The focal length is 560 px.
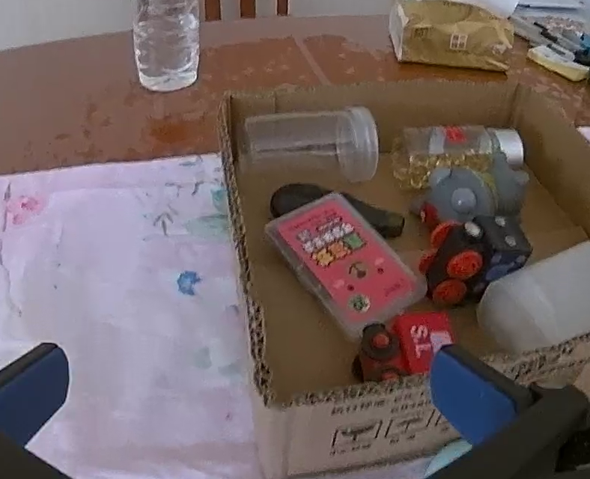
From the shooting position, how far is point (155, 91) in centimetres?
51.8

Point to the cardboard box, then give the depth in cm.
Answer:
(406, 433), 23.4 cm

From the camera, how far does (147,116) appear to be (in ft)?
1.59

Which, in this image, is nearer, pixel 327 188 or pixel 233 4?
pixel 327 188

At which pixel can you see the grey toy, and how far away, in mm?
(474,194), 335 mm

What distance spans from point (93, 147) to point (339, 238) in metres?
0.24

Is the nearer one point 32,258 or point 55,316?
point 55,316

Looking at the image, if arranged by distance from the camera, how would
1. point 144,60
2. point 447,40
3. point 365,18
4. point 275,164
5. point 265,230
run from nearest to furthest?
1. point 265,230
2. point 275,164
3. point 144,60
4. point 447,40
5. point 365,18

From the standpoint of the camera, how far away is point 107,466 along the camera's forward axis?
244 mm

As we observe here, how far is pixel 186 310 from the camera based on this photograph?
322 millimetres

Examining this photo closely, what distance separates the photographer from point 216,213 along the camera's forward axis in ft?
1.27

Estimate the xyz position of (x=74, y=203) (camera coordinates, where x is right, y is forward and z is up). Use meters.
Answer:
(-0.159, 0.381, 0.025)

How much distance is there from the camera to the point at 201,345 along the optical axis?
0.30 m

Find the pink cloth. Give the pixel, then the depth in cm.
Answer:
[17, 254], 34.2 cm

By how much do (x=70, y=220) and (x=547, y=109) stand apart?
1.191 ft

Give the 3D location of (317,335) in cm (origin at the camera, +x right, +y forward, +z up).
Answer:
(1.2, 29.8, -5.2)

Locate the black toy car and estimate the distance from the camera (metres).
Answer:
(474, 257), 0.278 metres

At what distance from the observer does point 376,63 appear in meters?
0.58

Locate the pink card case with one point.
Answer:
(343, 261)

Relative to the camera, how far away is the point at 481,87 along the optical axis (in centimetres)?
40.9

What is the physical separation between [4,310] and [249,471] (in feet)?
0.58

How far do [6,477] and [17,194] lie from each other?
371 millimetres
